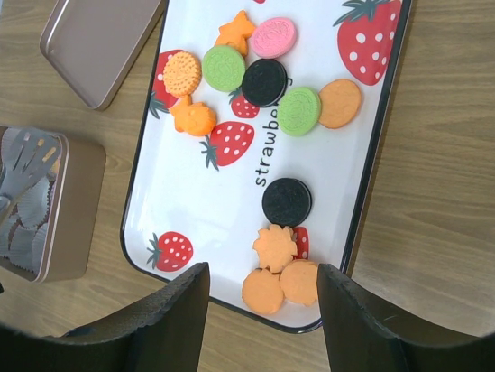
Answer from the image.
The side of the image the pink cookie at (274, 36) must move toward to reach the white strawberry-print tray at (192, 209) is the left.
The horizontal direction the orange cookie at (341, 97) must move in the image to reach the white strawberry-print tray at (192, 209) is left.
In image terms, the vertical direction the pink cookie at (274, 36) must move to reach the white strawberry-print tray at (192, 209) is down.
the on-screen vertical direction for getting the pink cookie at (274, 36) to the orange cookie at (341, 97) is down
